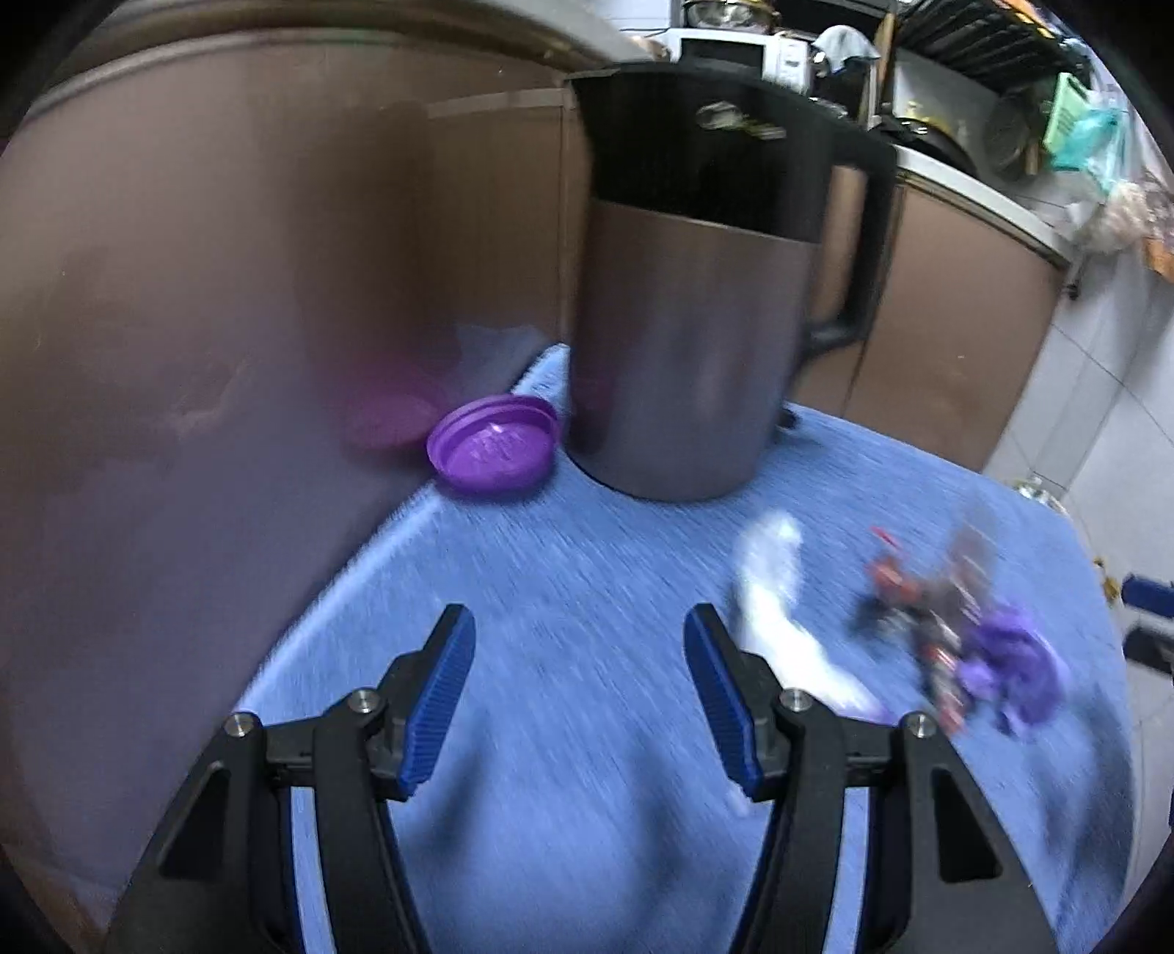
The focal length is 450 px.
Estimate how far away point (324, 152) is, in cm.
12.1
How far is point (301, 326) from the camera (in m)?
0.15
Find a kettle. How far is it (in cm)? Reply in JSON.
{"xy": [711, 164], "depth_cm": 14.6}
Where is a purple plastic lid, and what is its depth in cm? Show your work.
Pixel: (495, 445)
Opposite edges: (427, 451), (559, 438)
Apparent size = sqrt((559 - 427)^2 + (451 - 438)^2) = 133 px
Real size: about 7.9 cm
Distance = focal length * real size / apparent size = 450 * 7.9 / 133 = 26.7 cm
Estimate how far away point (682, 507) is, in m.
0.26
